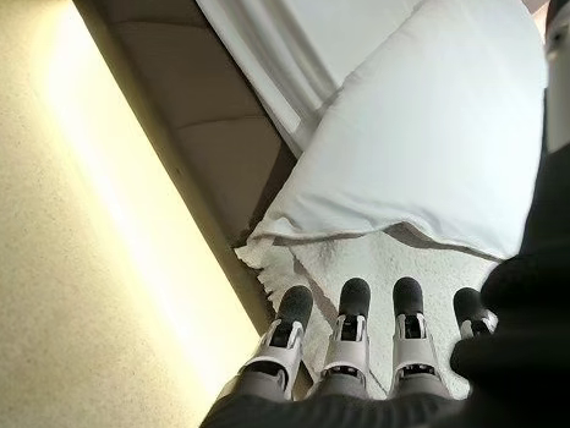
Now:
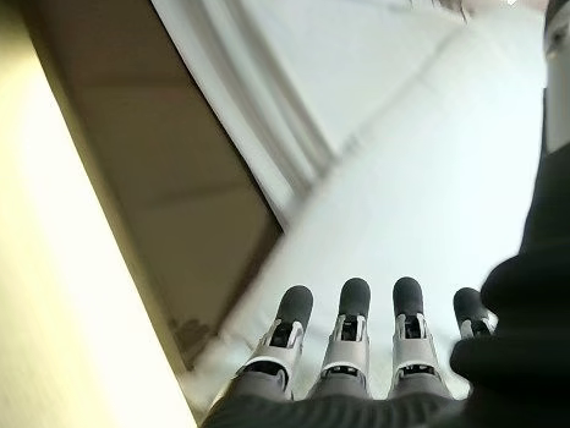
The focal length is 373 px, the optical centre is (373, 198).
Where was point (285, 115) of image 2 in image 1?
[292, 53]
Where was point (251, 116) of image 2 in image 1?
[261, 54]
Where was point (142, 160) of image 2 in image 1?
[175, 85]
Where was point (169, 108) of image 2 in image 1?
[190, 44]
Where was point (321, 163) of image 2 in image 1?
[326, 95]
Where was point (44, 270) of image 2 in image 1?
[90, 179]
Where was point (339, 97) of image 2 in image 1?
[336, 39]
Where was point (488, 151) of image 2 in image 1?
[457, 89]
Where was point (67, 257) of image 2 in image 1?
[107, 170]
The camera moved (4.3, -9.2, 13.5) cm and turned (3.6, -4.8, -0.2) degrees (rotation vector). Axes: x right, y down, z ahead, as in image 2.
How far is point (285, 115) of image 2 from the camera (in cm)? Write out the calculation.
Match in image 1: (292, 53)
Lens distortion: small
With the camera's turn undone = (292, 53) rotated by (-3.6, 4.8, 0.2) degrees = (326, 81)
Parallax in x = 326 − 285 = 41 px
Pixels from centre = 326 − 373 = -47 px
Depth = (focal length × move right − pixels from centre × move ahead) / parallax = (373 × 4.3 − (-47) × 13.5) / 41 = (1603.9 − (-634.5)) / 41 = 2238.4 / 41 = 54.6 cm
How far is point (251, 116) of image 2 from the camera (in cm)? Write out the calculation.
Match in image 1: (261, 54)
Lens distortion: small
With the camera's turn undone = (261, 54) rotated by (-3.6, 4.8, 0.2) degrees = (297, 83)
Parallax in x = 297 − 251 = 46 px
Pixels from centre = 297 − 373 = -76 px
Depth = (focal length × move right − pixels from centre × move ahead) / parallax = (373 × 4.3 − (-76) × 13.5) / 46 = (1603.9 − (-1026)) / 46 = 2629.9 / 46 = 57.2 cm
